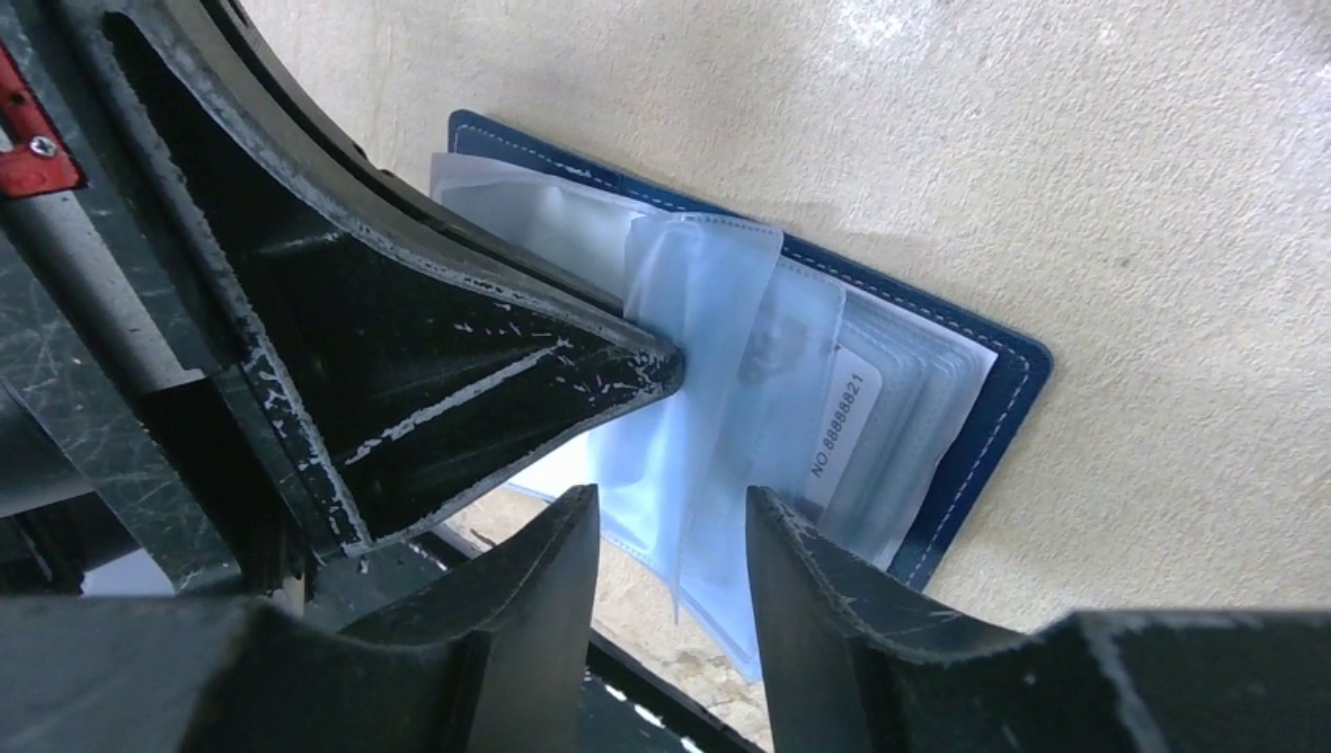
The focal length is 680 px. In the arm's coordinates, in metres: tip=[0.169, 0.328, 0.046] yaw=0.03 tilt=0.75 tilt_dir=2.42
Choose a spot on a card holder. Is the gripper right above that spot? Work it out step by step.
Card holder: at (482, 137)
Spot straight below the gripper: (723, 467)
Offset right in the image ≈ -0.081 m
Offset up in the image ≈ 0.076 m
Image right, in the arm's axes = (cos(yaw), sin(yaw)) = (cos(0.03), sin(0.03)) = (1.000, 0.030)
Image up, in the arm's axes = (-sin(yaw), cos(yaw)) = (-0.030, 1.000)
Move = offset right × image right + offset up × image up = -0.081 × (1.000, 0.030) + 0.076 × (-0.030, 1.000) = (-0.083, 0.074) m
Goal = tip + move = (0.169, 0.328) + (-0.083, 0.074) = (0.086, 0.402) m
Length of the move = √((-0.083)² + 0.074²) = 0.111 m
Lined up (within 0.02 m)? 0.111 ≥ 0.02, so no
